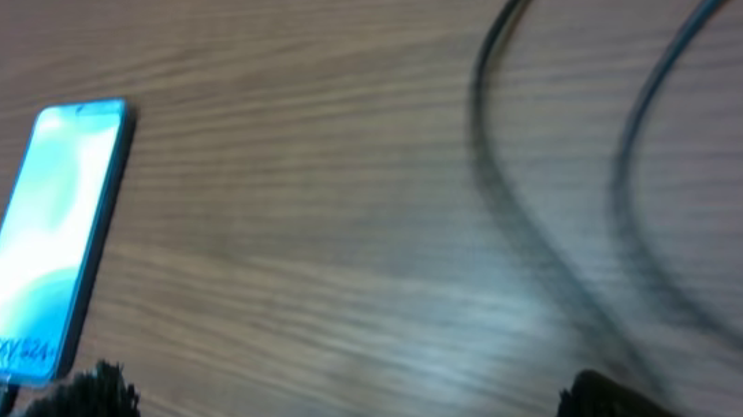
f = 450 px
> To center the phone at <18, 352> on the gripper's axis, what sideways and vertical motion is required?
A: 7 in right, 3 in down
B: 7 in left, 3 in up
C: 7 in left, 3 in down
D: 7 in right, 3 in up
C
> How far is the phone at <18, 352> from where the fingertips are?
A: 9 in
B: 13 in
A
